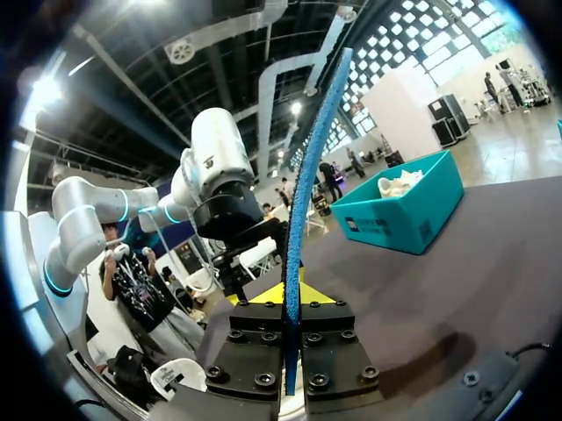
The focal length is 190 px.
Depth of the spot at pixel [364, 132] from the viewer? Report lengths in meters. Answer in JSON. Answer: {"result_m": 6.22}
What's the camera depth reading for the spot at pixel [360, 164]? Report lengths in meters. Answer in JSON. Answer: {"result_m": 6.61}
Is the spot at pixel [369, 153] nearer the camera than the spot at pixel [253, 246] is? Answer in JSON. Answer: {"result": false}
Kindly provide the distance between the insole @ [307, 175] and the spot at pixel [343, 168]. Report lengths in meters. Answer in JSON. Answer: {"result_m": 7.25}
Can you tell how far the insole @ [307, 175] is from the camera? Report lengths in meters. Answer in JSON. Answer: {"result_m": 0.08}
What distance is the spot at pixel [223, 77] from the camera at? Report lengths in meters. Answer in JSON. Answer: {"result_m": 3.91}
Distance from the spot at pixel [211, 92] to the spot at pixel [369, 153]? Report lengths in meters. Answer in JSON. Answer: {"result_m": 5.88}
